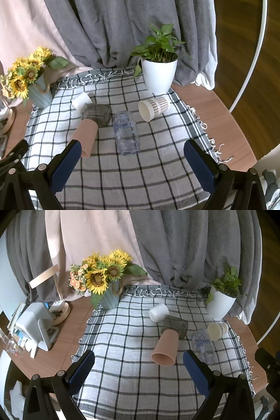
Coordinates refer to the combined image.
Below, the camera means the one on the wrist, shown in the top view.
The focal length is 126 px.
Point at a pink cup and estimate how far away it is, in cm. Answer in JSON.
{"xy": [86, 135], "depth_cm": 33.6}
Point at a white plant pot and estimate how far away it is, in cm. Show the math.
Location: (159, 76)
Edge pixels: (143, 77), (174, 77)
Span in pixels = 174 - 143 = 31 px
Real span ≈ 11.9 cm
Distance = focal length × real span / span in pixels = 126 × 11.9 / 31 = 48.4 cm
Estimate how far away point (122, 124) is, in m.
0.34
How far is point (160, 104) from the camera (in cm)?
40.2
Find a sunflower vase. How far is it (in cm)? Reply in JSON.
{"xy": [40, 94], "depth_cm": 45.2}
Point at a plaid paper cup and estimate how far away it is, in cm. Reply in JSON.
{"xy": [154, 107], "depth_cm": 38.9}
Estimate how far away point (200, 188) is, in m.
0.25
